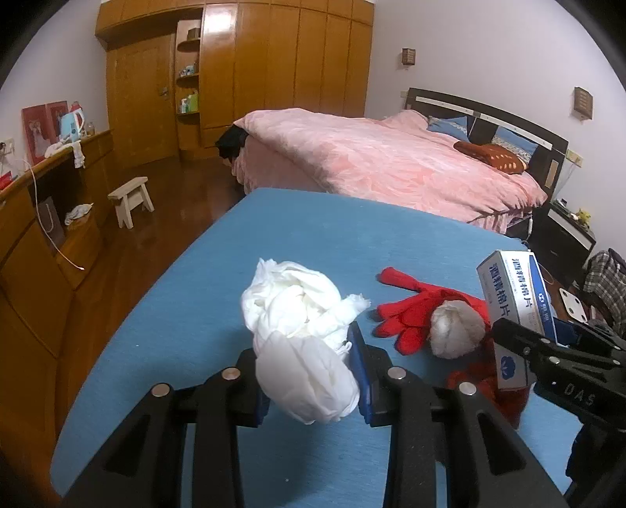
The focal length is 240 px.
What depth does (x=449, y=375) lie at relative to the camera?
0.176m

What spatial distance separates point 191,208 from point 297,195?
131.4 centimetres

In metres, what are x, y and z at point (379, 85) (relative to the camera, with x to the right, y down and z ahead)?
(0.922, -2.500, 2.527)

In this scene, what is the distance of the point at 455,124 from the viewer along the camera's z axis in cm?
169.2

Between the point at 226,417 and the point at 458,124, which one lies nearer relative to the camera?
the point at 226,417

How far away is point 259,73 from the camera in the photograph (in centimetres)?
206.0

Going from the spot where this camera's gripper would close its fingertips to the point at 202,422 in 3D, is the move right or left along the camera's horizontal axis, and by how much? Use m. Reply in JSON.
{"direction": "left", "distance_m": 0.030}

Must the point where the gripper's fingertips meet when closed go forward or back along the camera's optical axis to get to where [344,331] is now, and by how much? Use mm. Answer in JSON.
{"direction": "back", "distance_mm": 31}

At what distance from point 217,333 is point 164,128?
3.383m

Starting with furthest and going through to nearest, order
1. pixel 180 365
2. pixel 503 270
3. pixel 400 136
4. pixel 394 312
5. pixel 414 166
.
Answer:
pixel 400 136 > pixel 414 166 > pixel 394 312 > pixel 180 365 > pixel 503 270

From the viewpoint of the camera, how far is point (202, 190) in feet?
5.584

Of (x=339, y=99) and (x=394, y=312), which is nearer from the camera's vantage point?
(x=394, y=312)

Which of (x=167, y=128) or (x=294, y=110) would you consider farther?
(x=167, y=128)

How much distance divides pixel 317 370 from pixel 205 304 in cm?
19.1

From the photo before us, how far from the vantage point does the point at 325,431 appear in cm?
14.3

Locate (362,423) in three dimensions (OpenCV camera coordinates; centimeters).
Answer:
(3.7, 11.7, 14.8)

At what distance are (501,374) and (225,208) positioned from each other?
5.170 ft

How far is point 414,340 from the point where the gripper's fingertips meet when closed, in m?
0.121

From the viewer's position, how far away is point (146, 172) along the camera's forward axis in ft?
7.124

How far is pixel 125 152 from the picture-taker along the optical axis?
219.5cm

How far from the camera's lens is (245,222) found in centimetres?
35.3

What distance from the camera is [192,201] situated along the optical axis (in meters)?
1.542

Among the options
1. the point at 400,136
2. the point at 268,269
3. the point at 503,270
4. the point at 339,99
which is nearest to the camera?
the point at 268,269

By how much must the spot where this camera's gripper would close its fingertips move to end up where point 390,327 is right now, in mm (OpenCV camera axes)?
(71, 21, 75)

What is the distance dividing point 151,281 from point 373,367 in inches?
44.34

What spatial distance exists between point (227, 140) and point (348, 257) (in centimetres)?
152.8

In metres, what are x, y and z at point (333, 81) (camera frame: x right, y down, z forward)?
(0.268, -2.469, 2.492)
